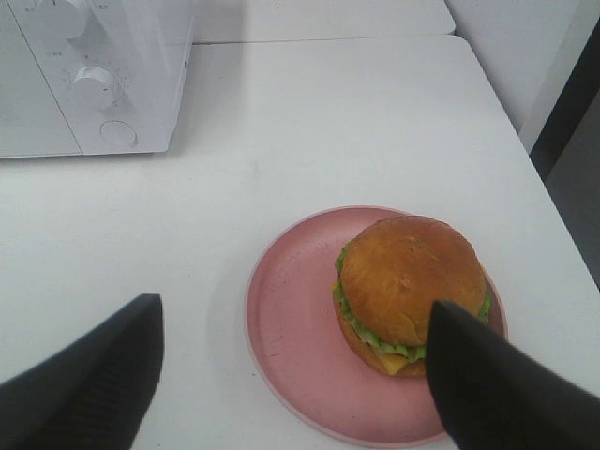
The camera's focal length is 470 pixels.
At which pixel can you see the burger, and how far away, in inches?
=> 403,282, 12.3 inches
Give the pixel coordinates of a pink plate.
=> 292,328
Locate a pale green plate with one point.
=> I can't spot any pale green plate.
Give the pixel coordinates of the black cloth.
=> There isn't a black cloth in this view.
